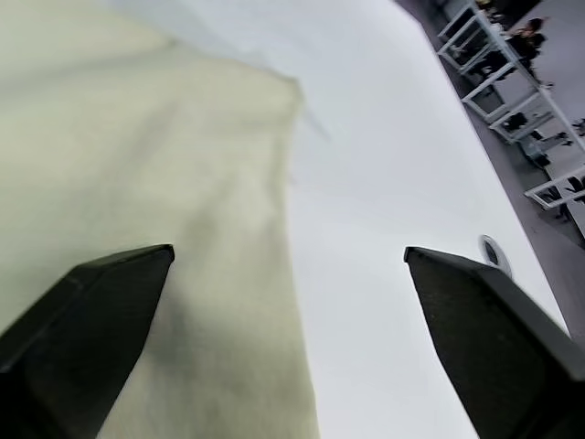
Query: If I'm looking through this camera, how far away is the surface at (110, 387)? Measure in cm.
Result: 7.0cm
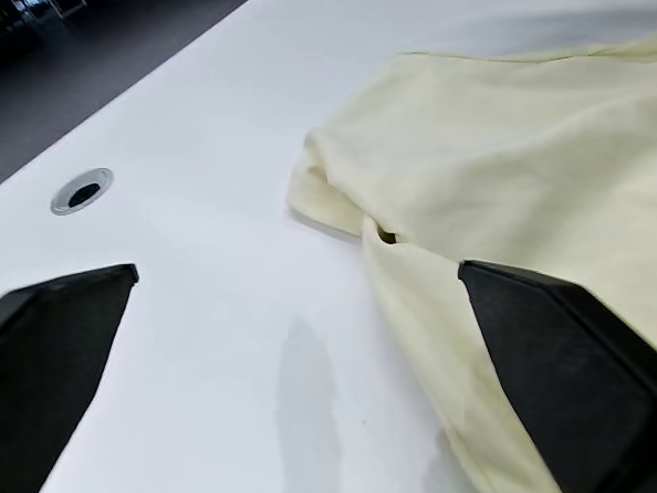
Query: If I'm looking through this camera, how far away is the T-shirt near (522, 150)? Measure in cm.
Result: 17.5cm
